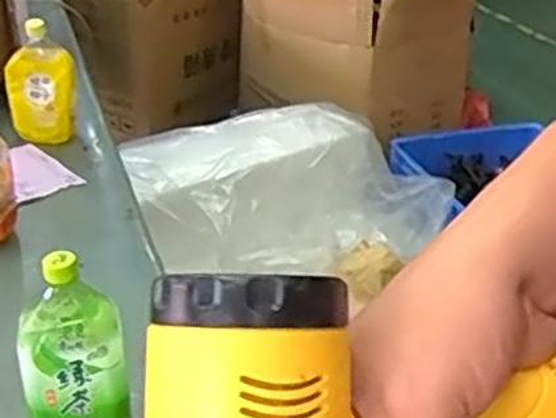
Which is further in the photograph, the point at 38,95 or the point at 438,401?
the point at 38,95

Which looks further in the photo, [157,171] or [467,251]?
[157,171]

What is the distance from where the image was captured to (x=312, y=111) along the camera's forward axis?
224.8 centimetres

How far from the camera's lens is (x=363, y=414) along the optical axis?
0.311 meters

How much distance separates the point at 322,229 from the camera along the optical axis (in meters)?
2.126

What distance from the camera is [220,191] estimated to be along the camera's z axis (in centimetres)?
195.3

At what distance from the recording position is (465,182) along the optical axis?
2339 mm

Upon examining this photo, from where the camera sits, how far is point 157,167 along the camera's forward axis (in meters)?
2.011

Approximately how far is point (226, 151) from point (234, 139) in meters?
0.054

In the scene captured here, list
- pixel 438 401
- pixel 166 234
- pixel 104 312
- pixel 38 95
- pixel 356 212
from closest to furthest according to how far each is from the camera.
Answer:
pixel 438 401 → pixel 104 312 → pixel 38 95 → pixel 166 234 → pixel 356 212

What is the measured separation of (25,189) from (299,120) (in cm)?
100.5

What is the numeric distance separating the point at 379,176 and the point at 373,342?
1.864m

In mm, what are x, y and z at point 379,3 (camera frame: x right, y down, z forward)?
(264, -541, 2315)

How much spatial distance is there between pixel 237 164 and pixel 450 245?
171.9 cm

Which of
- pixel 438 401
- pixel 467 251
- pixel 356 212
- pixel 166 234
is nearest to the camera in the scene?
pixel 438 401

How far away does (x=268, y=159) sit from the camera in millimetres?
2048

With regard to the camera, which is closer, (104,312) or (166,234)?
(104,312)

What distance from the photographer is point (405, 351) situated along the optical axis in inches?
12.02

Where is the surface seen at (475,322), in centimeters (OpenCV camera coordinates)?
(7.0, 4.1, 31.2)

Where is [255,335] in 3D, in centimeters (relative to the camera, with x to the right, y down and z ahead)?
(-0.7, 4.1, 27.6)

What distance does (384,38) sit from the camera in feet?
7.562

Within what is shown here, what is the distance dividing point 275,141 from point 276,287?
5.978 ft

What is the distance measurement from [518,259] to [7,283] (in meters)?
0.881
